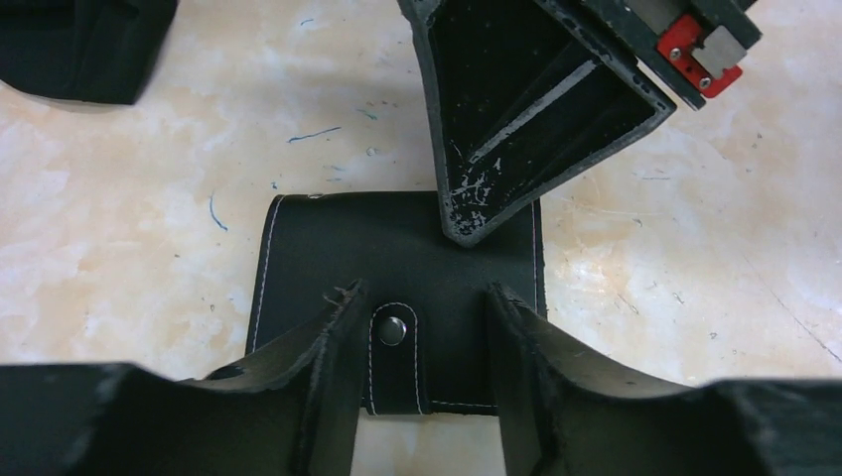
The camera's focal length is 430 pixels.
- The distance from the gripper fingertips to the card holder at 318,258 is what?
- 4.1 centimetres
